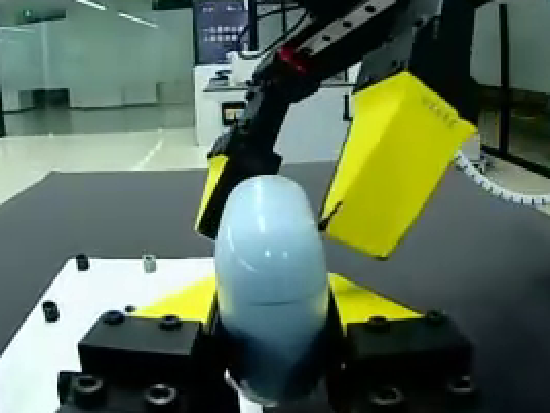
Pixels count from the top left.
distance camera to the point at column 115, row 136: 180.2 inches
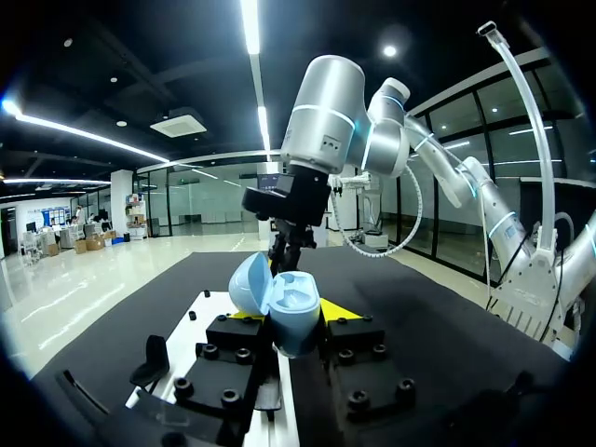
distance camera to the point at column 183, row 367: 5.6 inches
